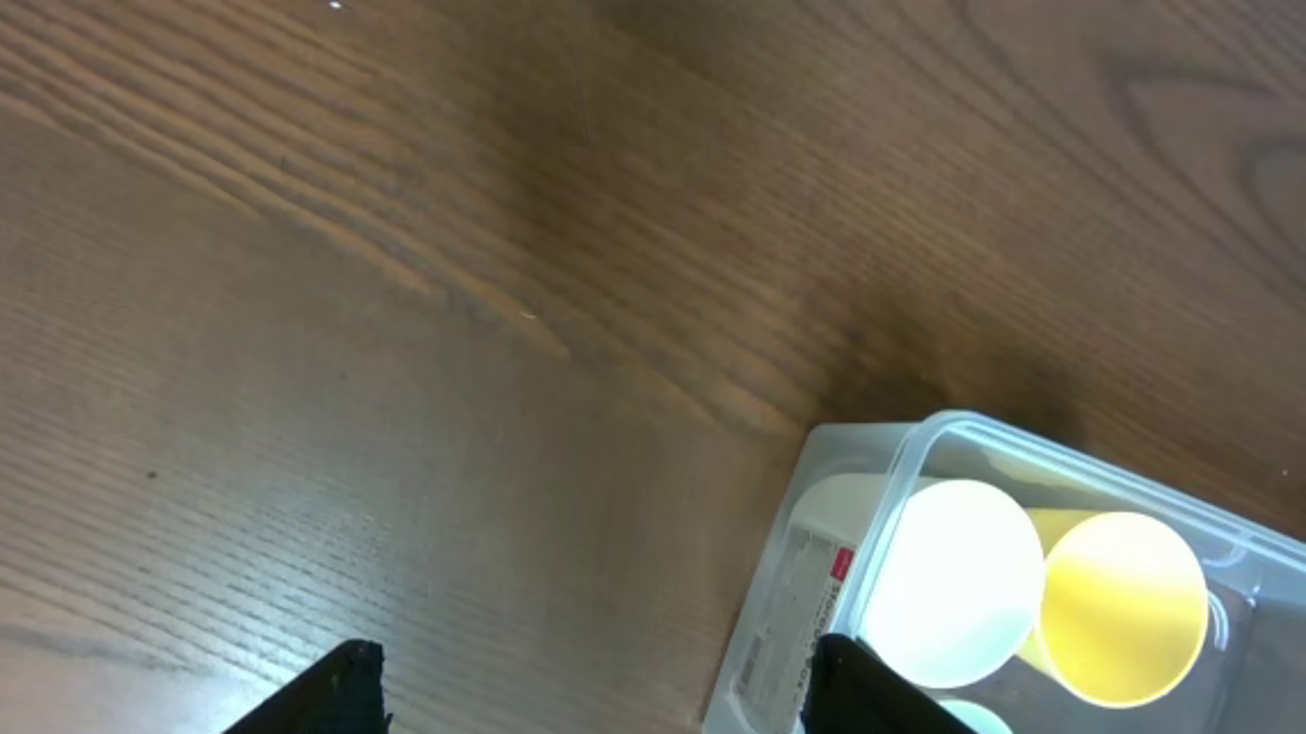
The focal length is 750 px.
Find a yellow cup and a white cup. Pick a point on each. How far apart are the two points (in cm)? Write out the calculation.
Yellow cup: pixel (1119, 607), depth ≈ 30.0 cm
White cup: pixel (950, 581), depth ≈ 27.5 cm
Offset in the image plane ≈ 8.4 cm
Depth offset = 30.0 − 27.5 = 2.5 cm
Distance = √(offset in the image plane² + depth offset²) = √(8.4² + 2.5²) = 8.8 cm
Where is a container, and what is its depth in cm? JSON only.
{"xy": [771, 652], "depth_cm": 30.1}
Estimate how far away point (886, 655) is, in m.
0.270
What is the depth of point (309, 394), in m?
0.309
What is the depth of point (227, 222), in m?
0.299
